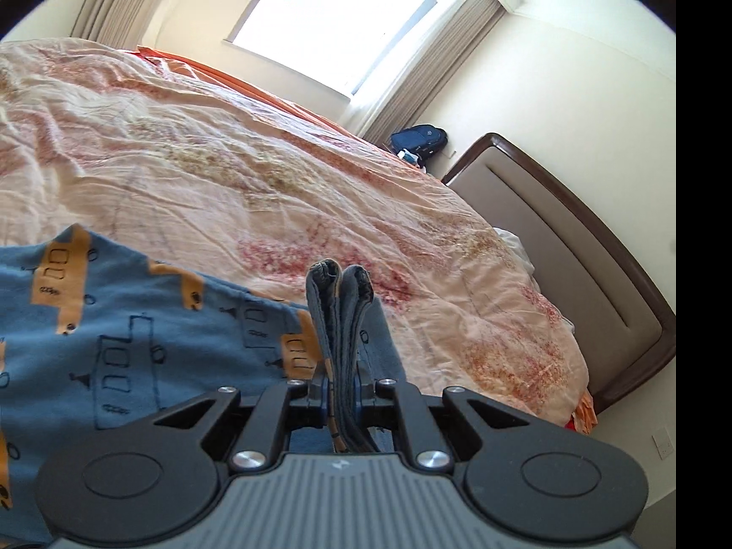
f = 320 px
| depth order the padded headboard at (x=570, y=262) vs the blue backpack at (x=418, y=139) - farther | The blue backpack |
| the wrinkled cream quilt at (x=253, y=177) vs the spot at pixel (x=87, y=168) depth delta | 17.1 centimetres |
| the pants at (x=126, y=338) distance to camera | 15.3 centimetres |
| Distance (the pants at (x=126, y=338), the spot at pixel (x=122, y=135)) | 29.7 centimetres |
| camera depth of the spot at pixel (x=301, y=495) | 4.9 centimetres |
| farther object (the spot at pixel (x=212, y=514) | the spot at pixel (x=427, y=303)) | The spot at pixel (x=427, y=303) |
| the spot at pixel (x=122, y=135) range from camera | 28.3 centimetres |
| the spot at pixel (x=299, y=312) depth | 26.2 centimetres |
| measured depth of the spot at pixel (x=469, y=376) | 39.8 centimetres |
